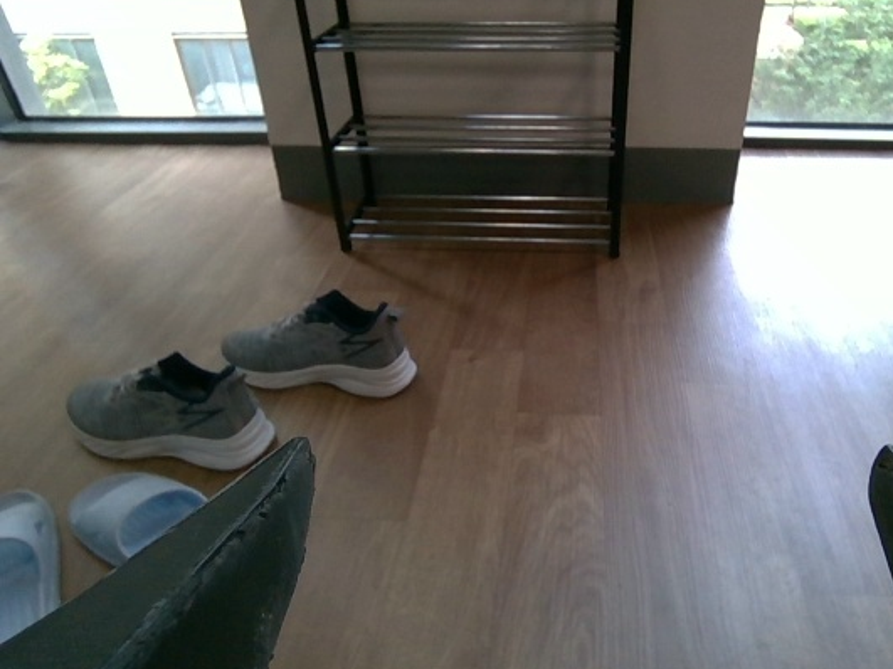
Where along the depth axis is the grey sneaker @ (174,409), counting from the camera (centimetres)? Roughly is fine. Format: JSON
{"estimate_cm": 73}

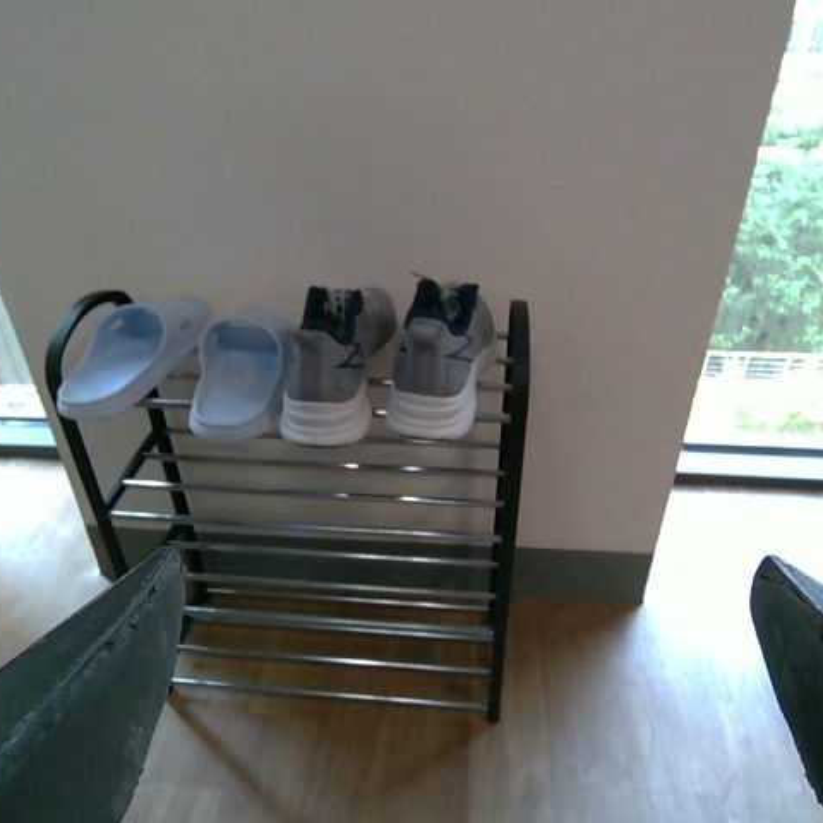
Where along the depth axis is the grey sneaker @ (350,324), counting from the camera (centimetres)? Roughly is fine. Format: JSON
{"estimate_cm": 63}

